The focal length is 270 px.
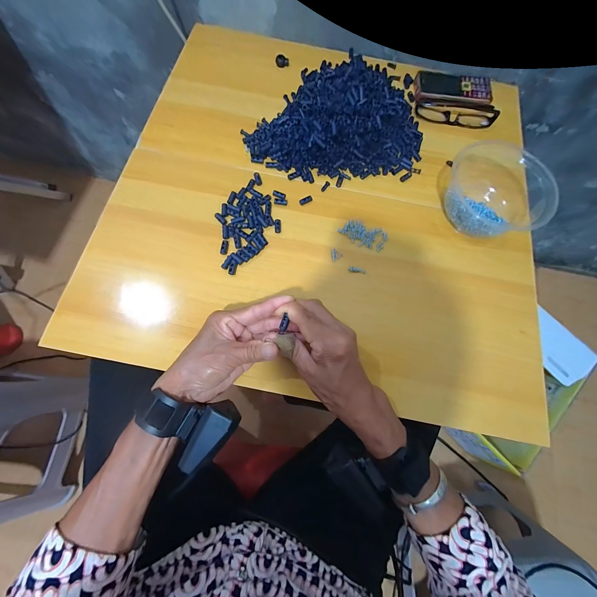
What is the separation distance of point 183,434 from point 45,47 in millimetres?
849

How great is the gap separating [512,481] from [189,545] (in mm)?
866

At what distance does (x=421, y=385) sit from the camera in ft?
1.025

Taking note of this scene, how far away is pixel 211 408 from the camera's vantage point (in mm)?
256

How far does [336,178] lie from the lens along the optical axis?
0.397m

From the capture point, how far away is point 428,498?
0.248 metres

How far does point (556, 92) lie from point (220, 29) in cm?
62.3

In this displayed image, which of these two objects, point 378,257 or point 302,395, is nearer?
point 302,395

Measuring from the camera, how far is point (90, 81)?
2.054 feet

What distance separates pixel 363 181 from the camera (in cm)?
40.2

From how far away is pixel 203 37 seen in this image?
0.472m

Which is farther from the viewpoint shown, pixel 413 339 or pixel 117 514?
pixel 413 339

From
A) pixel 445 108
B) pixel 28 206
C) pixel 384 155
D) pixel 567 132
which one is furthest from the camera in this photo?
pixel 28 206

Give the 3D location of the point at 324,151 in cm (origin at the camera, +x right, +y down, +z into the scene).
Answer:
(3.7, -21.4, 38.7)

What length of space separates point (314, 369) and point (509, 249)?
1.101 feet

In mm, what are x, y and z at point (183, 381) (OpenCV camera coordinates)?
(-110, 79, 254)

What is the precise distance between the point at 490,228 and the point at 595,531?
1.052m

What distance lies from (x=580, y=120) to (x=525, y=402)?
595 millimetres

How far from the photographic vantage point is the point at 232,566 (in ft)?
0.990

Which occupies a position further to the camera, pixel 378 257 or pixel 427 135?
pixel 427 135

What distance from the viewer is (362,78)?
0.396m

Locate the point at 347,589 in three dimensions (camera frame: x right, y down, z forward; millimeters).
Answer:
(59, 347, 317)

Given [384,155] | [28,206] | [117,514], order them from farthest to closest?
[28,206], [384,155], [117,514]
